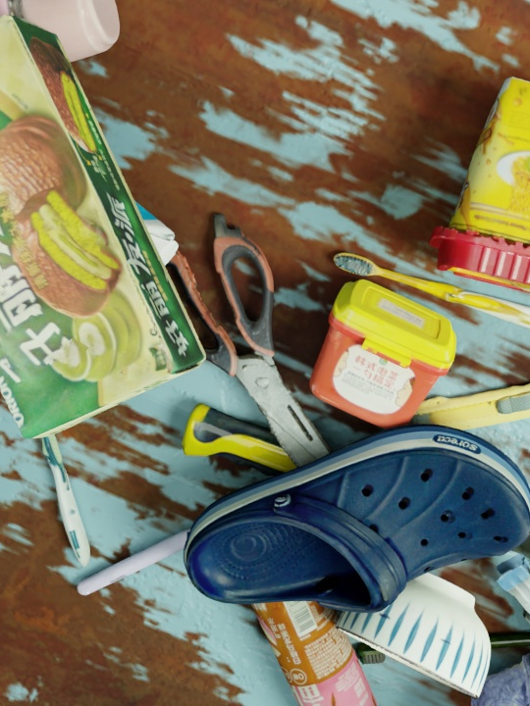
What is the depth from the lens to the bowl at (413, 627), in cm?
67.4
